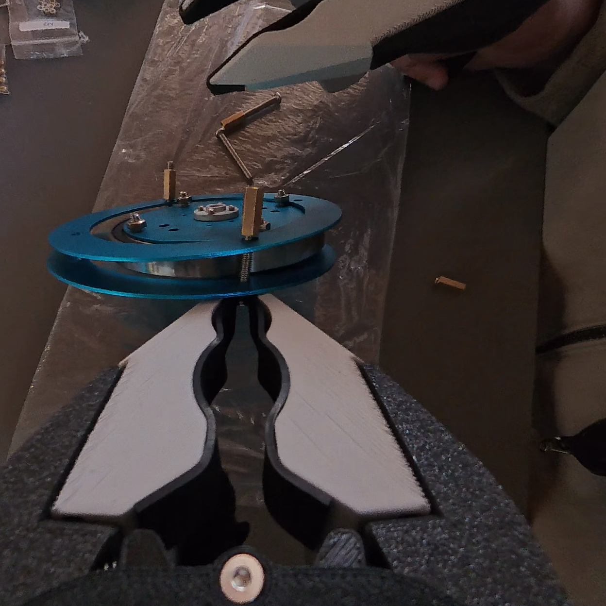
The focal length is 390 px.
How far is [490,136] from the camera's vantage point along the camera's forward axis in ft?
0.892

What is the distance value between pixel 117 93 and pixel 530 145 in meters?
0.260

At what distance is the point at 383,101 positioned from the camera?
0.267 metres

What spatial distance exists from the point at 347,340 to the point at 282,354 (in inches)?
4.86

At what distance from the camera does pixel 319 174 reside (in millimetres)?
245

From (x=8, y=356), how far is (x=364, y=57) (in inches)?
8.46

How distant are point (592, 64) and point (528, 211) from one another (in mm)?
81

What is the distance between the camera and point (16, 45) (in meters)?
0.230

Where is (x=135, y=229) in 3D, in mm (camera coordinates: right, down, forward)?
(-61, -26, 135)

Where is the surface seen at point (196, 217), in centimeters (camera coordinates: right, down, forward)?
(-4.2, -3.2, 14.6)

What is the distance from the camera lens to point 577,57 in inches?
9.74

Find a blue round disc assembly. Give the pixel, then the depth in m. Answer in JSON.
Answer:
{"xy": [186, 245], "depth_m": 0.118}

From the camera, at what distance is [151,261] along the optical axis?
11.1cm

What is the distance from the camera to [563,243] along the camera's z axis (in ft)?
0.822

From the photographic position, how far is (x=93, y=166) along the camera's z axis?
0.223 meters

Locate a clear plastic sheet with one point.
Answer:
(347, 142)
